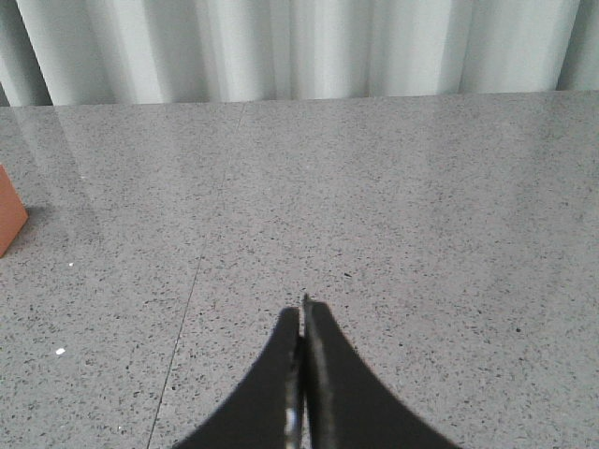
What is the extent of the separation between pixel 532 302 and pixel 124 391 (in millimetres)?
289

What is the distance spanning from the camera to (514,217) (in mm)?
422

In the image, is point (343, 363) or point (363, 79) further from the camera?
point (363, 79)

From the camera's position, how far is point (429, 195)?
1.487 feet

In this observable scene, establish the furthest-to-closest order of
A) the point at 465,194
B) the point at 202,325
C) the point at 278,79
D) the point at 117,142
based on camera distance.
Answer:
the point at 278,79 → the point at 117,142 → the point at 465,194 → the point at 202,325

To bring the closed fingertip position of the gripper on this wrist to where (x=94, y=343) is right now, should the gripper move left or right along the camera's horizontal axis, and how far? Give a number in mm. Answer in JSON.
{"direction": "left", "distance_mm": 144}

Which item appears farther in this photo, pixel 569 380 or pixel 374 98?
pixel 374 98

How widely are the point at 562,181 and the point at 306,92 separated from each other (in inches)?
13.87

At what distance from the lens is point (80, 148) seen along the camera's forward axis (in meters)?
0.559

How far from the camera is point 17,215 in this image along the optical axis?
43.2 centimetres

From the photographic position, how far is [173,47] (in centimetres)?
62.7

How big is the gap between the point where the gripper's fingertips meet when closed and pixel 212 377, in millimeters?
205

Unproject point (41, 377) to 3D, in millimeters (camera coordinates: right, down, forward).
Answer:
(-167, 107, 304)

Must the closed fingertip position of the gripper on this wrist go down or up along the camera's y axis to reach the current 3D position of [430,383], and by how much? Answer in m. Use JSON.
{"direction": "down", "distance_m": 0.075}

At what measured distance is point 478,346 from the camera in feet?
1.023

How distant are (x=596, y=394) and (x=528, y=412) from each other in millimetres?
47

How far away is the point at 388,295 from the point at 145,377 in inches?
7.11

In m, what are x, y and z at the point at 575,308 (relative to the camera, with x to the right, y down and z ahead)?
(0.201, 0.068, 0.336)

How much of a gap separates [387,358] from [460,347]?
0.051 m

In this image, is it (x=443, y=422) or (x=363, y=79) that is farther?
(x=363, y=79)

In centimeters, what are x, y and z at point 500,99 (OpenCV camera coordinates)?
(27.6, -15.4, 62.9)

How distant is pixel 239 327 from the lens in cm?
33.0

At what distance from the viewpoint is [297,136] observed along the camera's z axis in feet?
1.854

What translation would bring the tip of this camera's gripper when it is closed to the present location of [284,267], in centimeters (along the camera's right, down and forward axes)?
(-1.3, 1.2, 26.2)

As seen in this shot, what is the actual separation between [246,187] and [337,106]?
0.224m

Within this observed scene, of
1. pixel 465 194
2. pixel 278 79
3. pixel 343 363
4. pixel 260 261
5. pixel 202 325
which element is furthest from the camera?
pixel 278 79

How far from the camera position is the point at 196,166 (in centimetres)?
51.4
